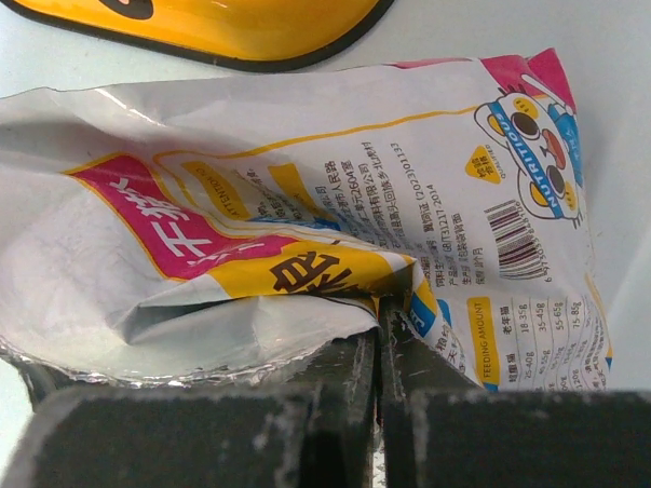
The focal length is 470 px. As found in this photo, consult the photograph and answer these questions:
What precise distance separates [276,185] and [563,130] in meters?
0.15

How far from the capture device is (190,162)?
14.4cm

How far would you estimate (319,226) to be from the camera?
153mm

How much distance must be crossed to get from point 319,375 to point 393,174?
8.5 centimetres

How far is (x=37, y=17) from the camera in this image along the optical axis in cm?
40.3

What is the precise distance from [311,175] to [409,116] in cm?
4.8

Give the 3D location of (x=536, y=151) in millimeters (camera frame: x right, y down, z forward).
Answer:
(91, -40, 192)

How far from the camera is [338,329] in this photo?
10.9cm

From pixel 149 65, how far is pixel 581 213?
331 mm

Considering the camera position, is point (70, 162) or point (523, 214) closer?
point (70, 162)

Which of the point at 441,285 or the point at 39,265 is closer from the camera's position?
the point at 39,265

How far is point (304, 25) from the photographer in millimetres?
320

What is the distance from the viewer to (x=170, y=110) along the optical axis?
0.14m

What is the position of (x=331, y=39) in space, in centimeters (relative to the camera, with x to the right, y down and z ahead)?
(0.5, -14.4, 32.9)

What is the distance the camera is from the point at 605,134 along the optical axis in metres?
0.29

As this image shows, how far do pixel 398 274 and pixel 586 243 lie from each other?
4.83 inches

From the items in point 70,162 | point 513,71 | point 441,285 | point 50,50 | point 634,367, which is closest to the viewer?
point 70,162

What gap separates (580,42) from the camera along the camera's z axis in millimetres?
290

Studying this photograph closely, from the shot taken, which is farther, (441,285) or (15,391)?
(15,391)

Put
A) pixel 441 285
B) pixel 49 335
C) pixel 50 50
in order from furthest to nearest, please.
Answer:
1. pixel 50 50
2. pixel 441 285
3. pixel 49 335

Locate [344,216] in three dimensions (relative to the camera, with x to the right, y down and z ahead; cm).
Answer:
(0.7, -0.9, 15.4)

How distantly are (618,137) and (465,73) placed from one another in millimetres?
157

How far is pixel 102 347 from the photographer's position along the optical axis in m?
0.12
